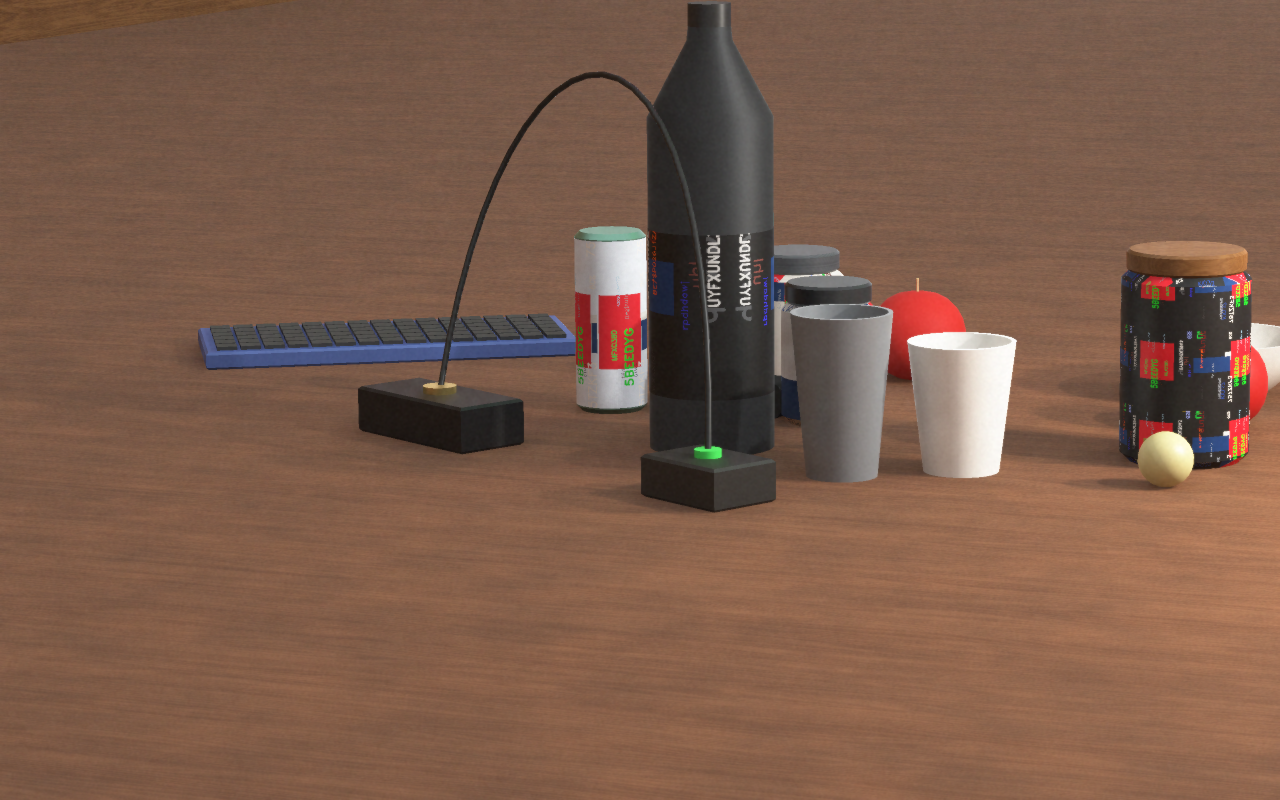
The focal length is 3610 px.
the keyboard located at (383, 341) depth estimate	9.5 feet
the ball located at (1165, 459) range from camera	7.8 feet
the cup located at (841, 387) observed depth	7.9 feet
